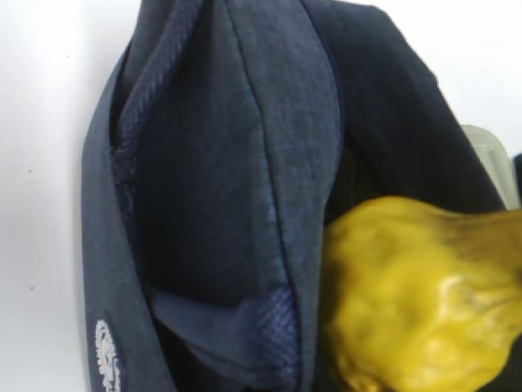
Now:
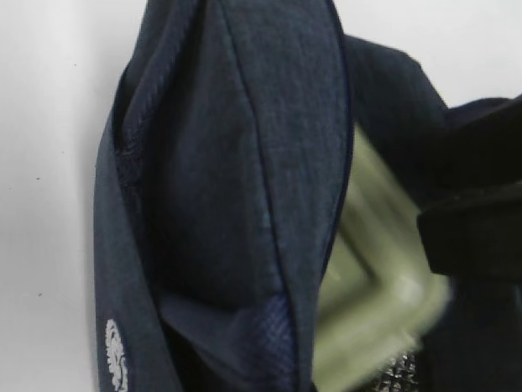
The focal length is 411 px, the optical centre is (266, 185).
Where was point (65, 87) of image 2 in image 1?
[59, 81]
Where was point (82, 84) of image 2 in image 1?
[75, 78]
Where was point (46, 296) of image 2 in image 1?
[36, 290]
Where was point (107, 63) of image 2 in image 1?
[100, 57]
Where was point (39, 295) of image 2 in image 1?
[29, 288]
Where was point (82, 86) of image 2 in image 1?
[75, 80]
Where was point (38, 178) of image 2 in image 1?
[29, 171]
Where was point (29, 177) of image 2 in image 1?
[21, 170]
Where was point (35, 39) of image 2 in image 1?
[29, 32]
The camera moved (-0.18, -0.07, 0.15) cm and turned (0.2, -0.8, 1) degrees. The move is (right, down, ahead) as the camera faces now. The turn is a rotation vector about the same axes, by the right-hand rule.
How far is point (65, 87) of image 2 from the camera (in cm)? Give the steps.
Same point in image 1: (59, 81)
Lens distortion: small
With the camera's turn undone = (59, 81) rotated by (-0.2, 0.8, -1) degrees = (65, 87)
Shift in x = 65 − 65 = 0 px, too small to triangulate
Depth ≈ 28.7 cm
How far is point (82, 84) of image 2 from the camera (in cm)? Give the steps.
Same point in image 1: (75, 78)
Lens distortion: small
With the camera's turn undone = (75, 78) rotated by (-0.2, 0.8, -1) degrees = (80, 83)
Shift in x = 80 − 82 = -2 px, too small to triangulate
Depth ≈ 29.0 cm
